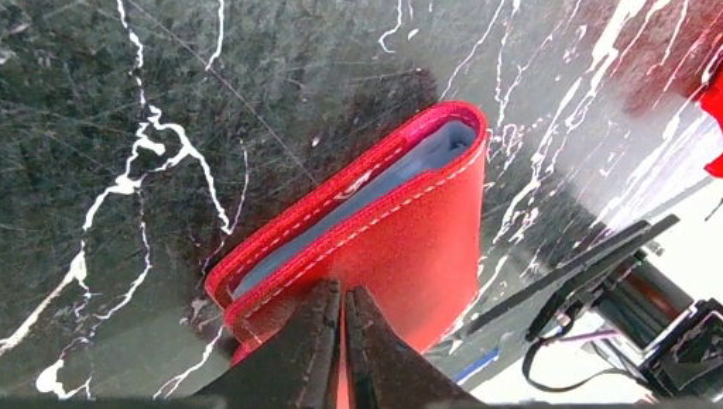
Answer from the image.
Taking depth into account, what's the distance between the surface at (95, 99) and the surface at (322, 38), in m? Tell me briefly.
Between the surface at (95, 99) and the surface at (322, 38), the distance is 0.041 meters.

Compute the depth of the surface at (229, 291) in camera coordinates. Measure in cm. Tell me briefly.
From the viewpoint of this photo, the surface at (229, 291) is 13.7 centimeters away.

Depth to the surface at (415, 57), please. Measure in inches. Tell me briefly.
The surface at (415, 57) lies at roughly 5.1 inches from the camera.

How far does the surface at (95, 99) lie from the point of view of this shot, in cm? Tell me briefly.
The surface at (95, 99) has a depth from the camera of 8.6 centimeters.

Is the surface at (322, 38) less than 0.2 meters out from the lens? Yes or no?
yes

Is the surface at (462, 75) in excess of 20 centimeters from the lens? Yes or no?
no

